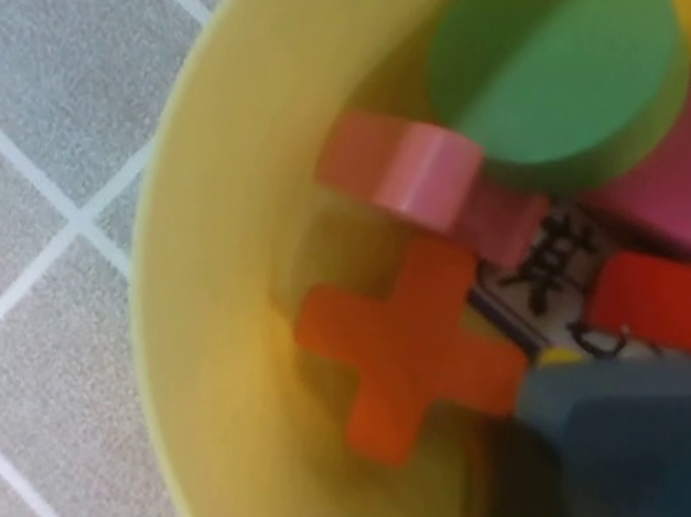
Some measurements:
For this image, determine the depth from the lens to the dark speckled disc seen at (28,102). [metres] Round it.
There isn't a dark speckled disc in this view.

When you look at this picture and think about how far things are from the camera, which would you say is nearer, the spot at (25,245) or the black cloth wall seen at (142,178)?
I can't find the black cloth wall in this picture.

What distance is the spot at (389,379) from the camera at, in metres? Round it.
Depth: 0.15 m.

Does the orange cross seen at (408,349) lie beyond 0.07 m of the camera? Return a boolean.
True

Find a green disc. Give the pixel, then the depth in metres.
(556,45), 0.15 m

